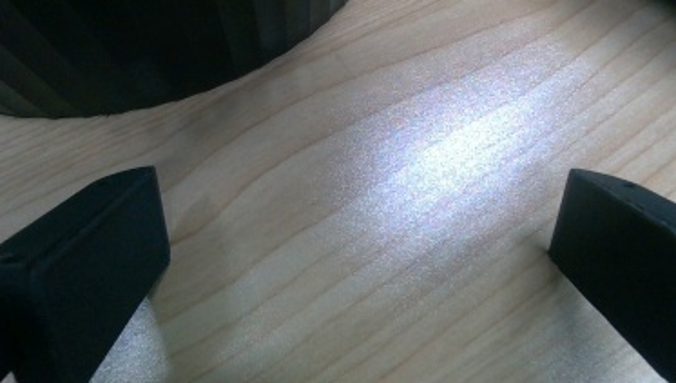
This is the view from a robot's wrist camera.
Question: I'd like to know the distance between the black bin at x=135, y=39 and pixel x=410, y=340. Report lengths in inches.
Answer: Roughly 3.5 in.

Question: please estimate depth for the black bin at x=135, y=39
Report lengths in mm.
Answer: Roughly 84 mm.

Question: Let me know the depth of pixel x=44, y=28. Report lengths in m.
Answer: Roughly 0.076 m.

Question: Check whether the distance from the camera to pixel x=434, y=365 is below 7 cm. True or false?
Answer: False.

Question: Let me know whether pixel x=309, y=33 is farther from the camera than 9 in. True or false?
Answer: False.

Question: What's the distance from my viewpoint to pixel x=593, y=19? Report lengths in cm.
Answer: Roughly 12.8 cm.

